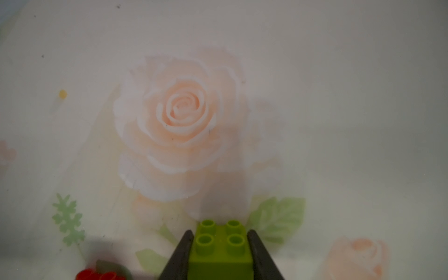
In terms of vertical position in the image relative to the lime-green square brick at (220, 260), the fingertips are further up.
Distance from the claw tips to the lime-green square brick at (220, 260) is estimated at 18 mm.
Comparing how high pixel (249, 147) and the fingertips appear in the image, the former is higher.
